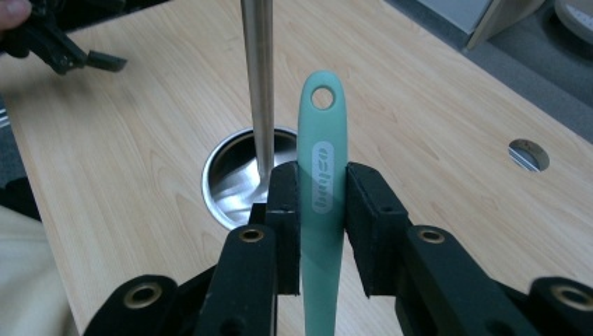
<question>From where this photo was taken, how far away is the spatula handle? Answer in cm.</question>
<answer>I'd estimate 10.0cm.</answer>
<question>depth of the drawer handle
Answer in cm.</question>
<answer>I can't answer that: there isn't a drawer handle in the photo.</answer>
